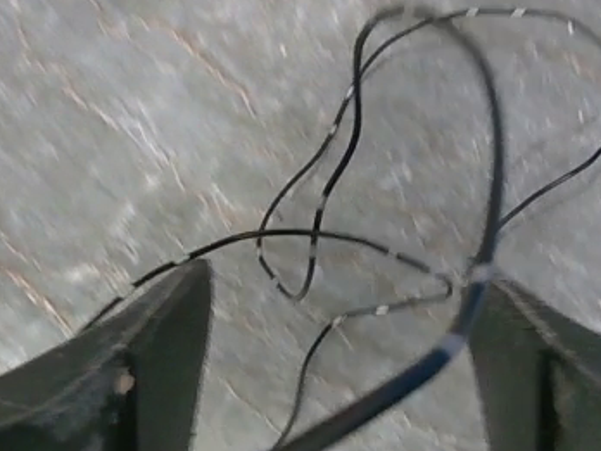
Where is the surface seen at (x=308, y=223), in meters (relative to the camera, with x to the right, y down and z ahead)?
(0.003, -0.001, 0.209)

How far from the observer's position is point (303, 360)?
0.203m

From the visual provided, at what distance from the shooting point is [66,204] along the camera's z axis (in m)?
0.221

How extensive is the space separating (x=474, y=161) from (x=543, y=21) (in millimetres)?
51

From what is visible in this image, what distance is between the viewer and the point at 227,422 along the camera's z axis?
204 millimetres

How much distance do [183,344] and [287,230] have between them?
0.270 ft

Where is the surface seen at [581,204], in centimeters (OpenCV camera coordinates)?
(8.4, -0.6, 19.7)

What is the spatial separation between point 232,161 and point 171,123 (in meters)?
0.024

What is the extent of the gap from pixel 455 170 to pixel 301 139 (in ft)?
0.160

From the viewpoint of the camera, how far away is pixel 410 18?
0.700 feet

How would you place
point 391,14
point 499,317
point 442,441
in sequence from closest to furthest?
point 499,317 < point 442,441 < point 391,14

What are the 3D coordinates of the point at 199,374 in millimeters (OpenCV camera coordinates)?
(-21, 31, 145)

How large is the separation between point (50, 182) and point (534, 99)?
0.513 ft

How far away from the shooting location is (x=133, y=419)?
0.101 meters

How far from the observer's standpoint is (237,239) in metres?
0.211

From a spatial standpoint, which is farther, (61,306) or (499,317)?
(61,306)

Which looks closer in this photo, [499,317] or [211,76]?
[499,317]

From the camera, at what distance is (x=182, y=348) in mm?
130

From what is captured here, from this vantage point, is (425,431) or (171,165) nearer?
(425,431)

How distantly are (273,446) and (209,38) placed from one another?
0.130 m

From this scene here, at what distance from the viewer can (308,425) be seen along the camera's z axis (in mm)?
200

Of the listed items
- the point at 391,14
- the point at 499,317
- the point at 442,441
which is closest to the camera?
the point at 499,317

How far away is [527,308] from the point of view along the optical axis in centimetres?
11.1
